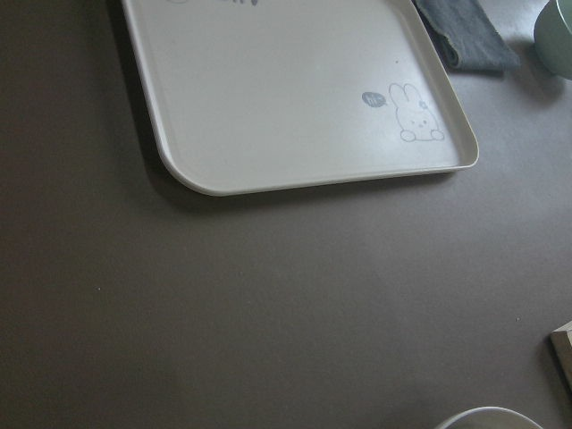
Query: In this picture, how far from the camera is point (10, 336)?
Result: approximately 16 cm
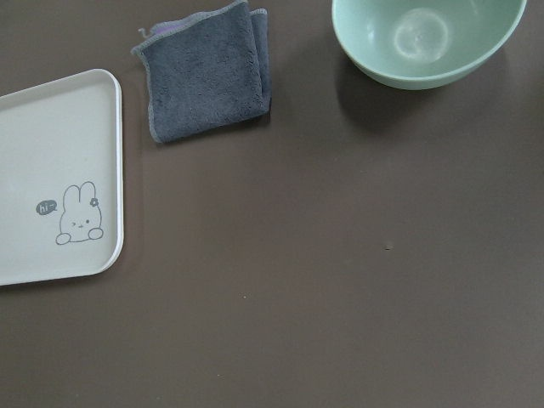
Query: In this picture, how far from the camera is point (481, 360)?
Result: approximately 28 cm
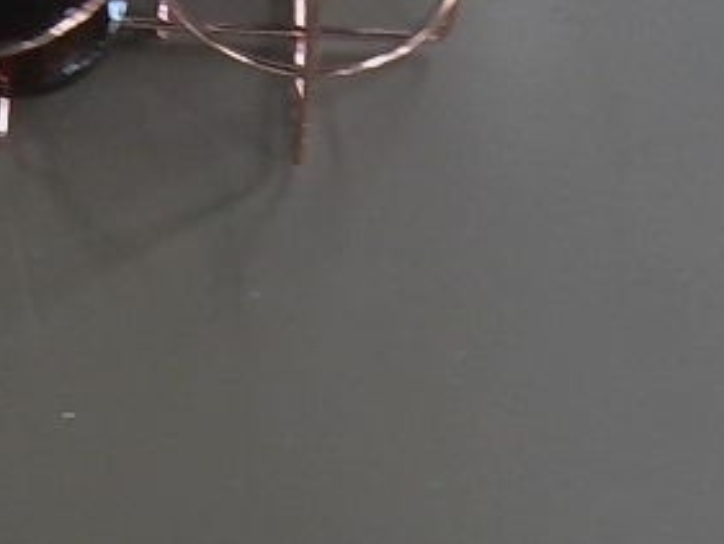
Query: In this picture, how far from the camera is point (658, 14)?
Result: approximately 39 cm
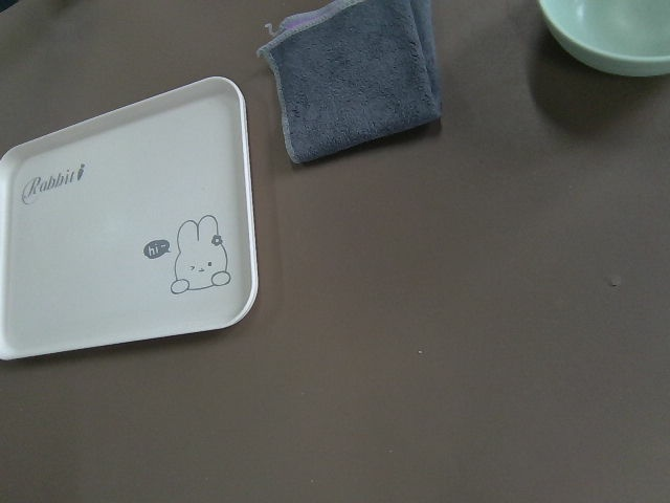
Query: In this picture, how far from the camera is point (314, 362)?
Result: approximately 36 cm
